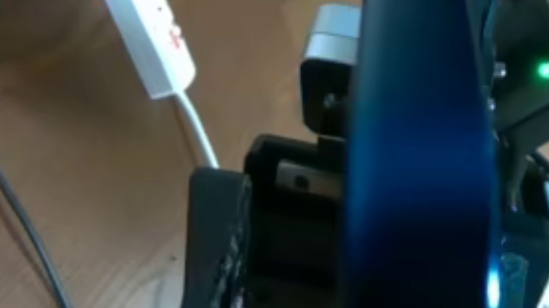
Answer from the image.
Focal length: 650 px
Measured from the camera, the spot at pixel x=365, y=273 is 51 mm away.
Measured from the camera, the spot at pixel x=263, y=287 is 250 mm away.
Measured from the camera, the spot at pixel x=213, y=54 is 717 mm away.
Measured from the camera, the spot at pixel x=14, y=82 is 445 mm away.
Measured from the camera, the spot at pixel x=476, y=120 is 52 mm away.
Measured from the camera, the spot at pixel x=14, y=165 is 430 mm away.
